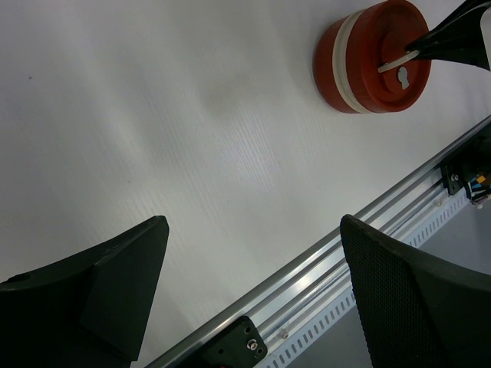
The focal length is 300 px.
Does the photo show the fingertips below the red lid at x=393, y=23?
Yes

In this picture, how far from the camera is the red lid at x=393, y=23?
~30.3 cm

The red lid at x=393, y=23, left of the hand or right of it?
Right

